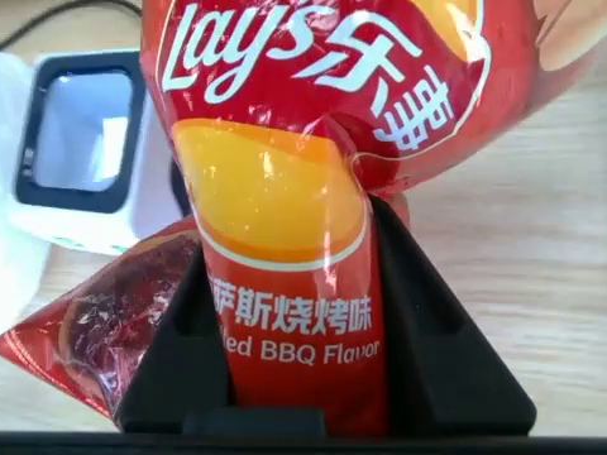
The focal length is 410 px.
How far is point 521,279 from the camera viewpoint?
0.652 ft

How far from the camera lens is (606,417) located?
7.08 inches

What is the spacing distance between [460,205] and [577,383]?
3.63 inches

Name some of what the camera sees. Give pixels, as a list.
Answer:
- chip bag (287, 190)

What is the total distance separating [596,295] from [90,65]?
27.4 cm

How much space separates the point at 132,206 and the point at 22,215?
75mm

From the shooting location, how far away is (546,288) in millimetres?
196

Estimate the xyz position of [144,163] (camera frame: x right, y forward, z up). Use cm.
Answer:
(-8.3, 20.9, 3.3)

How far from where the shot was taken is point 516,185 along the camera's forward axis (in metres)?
0.212

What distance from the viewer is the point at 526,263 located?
0.200m

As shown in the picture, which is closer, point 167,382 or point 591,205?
point 167,382

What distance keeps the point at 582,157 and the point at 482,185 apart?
48mm

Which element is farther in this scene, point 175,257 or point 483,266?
point 483,266

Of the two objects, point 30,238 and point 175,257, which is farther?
point 30,238

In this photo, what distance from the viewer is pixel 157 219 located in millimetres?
226

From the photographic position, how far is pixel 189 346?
7.5 centimetres

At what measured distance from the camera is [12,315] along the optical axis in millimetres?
258

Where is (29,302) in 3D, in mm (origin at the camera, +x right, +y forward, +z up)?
(-188, 268, -52)
